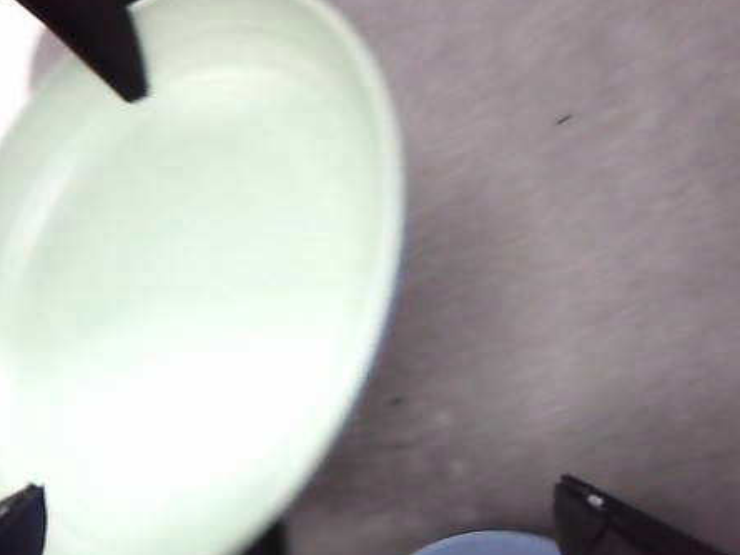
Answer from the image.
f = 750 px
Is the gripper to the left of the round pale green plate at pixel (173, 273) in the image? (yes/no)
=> no
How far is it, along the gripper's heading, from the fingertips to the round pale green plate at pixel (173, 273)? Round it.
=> Still 15 centimetres.
